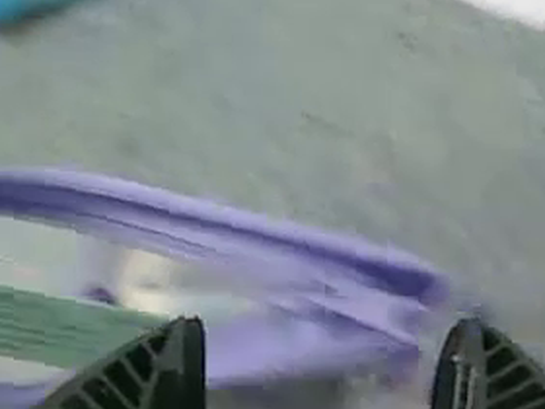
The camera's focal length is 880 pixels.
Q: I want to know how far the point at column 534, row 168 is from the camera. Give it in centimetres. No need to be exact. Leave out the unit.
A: 40
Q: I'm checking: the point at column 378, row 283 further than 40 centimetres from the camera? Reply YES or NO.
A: NO.
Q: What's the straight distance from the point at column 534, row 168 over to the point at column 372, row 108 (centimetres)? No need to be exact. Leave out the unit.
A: 9
